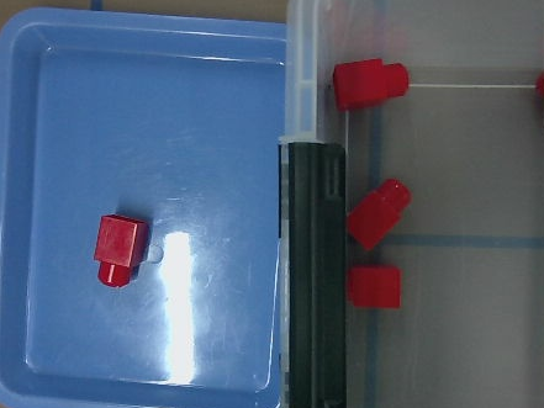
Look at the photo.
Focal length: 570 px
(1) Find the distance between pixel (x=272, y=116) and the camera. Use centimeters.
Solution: Around 45.8 cm.
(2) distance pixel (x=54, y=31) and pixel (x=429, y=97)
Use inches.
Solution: Estimated: 11.4 in.
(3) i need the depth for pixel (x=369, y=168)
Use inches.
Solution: Roughly 17.5 in from the viewpoint.
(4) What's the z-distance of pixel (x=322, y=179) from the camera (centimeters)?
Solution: 27.3 cm from the camera.
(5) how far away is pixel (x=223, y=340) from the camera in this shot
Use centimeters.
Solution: Roughly 46.7 cm.
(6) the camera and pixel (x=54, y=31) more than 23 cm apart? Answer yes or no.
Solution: Yes
